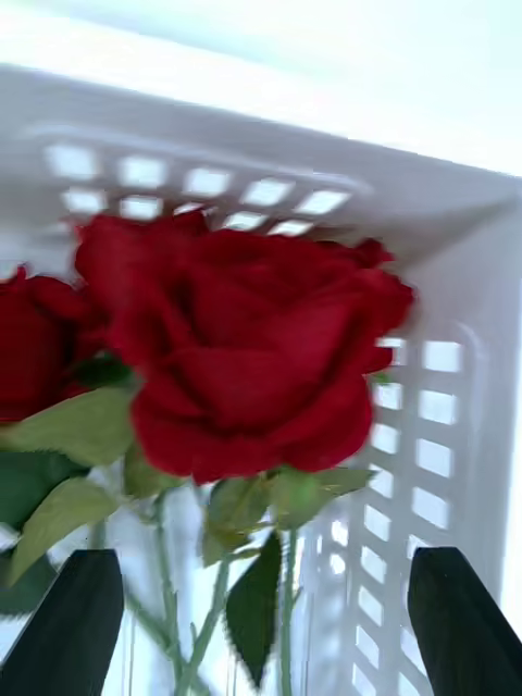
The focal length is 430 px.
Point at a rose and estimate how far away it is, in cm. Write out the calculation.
Pixel: (42, 330)
Opposite edges: (50, 277), (50, 405)
Size in the image = 405 − 277 = 128 px
Real size ≈ 4.6 cm
Distance = focal length × real size ÷ size in the image = 430 × 4.6 ÷ 128 = 15.5 cm
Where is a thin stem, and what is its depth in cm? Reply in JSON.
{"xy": [206, 629], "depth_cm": 24.1}
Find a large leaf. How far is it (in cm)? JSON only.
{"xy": [250, 612], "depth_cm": 15.8}
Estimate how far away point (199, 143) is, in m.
0.14
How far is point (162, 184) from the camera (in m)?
0.16
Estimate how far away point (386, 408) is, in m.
0.24
